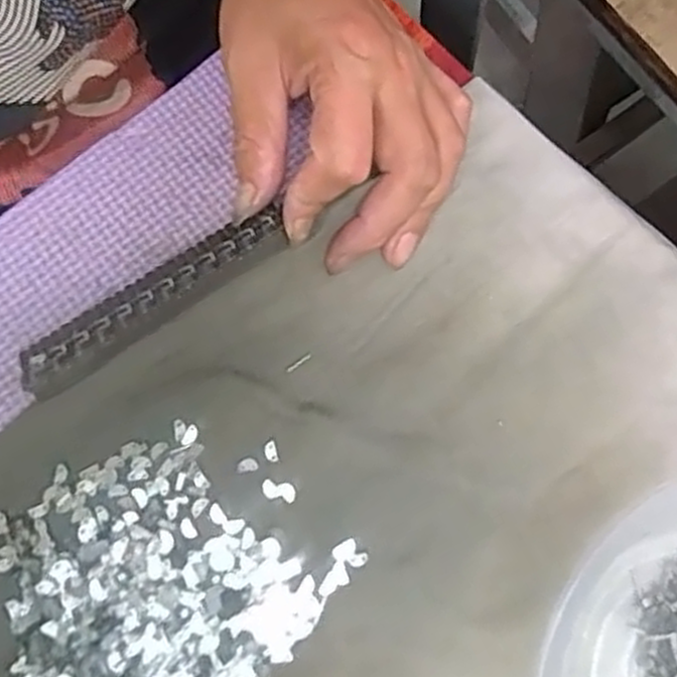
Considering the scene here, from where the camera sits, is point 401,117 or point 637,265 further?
point 637,265

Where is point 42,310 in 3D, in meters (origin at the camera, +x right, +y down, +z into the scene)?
(-0.103, -0.014, 0.297)

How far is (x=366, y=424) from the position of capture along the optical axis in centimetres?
27.9

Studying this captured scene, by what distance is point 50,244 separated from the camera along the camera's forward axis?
302mm

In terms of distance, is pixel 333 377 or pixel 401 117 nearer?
pixel 401 117

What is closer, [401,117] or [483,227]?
[401,117]

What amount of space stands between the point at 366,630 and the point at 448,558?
33mm

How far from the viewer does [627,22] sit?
0.271 metres

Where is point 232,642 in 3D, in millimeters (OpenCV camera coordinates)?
(-30, 88, 272)

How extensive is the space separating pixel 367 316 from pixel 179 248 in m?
0.075

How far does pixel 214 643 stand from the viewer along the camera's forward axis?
10.73 inches

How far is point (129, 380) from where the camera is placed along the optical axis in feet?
0.947

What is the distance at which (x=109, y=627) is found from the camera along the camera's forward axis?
273 millimetres

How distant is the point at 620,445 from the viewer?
0.904ft

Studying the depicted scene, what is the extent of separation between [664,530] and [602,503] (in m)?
0.022

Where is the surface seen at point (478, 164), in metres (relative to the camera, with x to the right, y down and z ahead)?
(0.056, -0.070, 0.298)

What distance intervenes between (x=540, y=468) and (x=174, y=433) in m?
0.124

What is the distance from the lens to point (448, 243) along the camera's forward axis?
28.9 centimetres

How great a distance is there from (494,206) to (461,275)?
1.27 inches

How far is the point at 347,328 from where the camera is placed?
28.6 centimetres

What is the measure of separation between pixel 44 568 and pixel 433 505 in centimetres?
12.3
